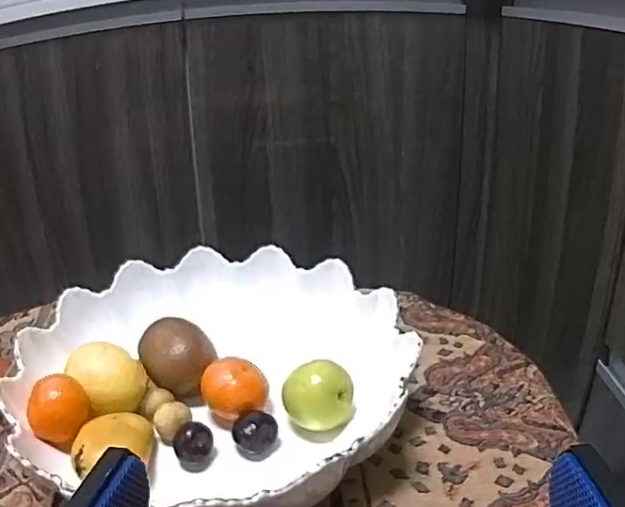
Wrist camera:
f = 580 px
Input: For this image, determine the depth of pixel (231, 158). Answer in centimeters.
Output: 84.9 cm
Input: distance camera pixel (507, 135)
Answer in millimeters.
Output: 777 mm
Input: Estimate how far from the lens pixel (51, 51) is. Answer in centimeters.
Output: 76.0 cm
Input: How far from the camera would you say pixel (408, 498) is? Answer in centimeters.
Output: 33.0 cm
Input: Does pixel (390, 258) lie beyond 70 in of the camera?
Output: no
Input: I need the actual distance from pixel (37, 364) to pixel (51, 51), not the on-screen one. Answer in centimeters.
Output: 56.1 cm
